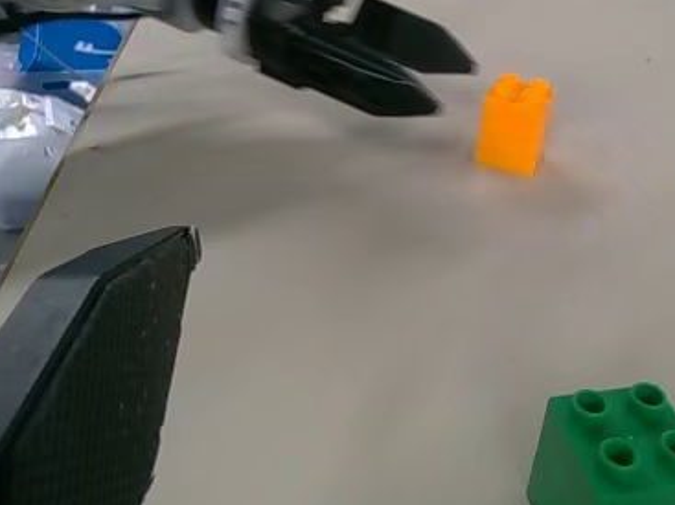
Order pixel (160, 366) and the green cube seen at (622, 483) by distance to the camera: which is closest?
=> Pixel (160, 366)
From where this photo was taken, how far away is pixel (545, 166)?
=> 0.378 m
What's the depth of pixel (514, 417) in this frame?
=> 0.234 m
